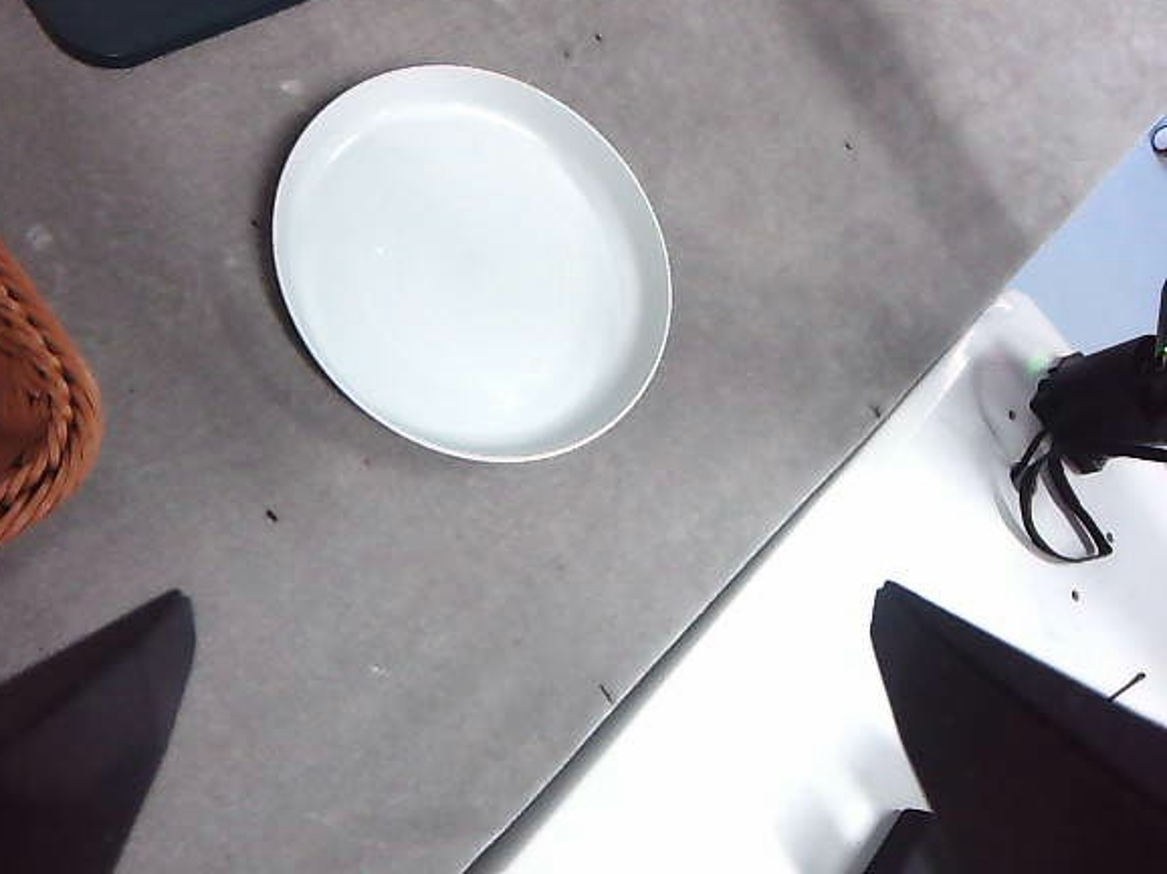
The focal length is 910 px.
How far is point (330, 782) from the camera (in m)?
0.343
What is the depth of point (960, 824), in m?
0.101
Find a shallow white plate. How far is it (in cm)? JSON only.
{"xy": [473, 263], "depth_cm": 42.1}
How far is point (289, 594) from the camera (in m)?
0.355
